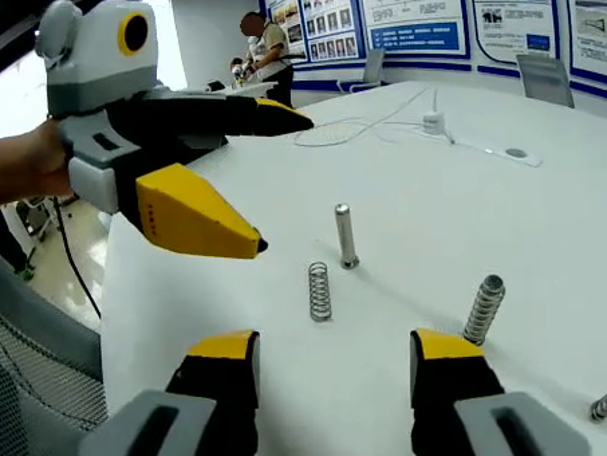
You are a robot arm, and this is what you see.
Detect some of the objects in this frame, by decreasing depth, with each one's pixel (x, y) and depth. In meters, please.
1. gray mesh chair: [374, 59]; 2.511 m
2. gray mesh chair: [544, 77]; 1.022 m
3. silver metal pin: [349, 259]; 0.237 m
4. metal spring: [318, 272]; 0.234 m
5. metal spring: [491, 294]; 0.128 m

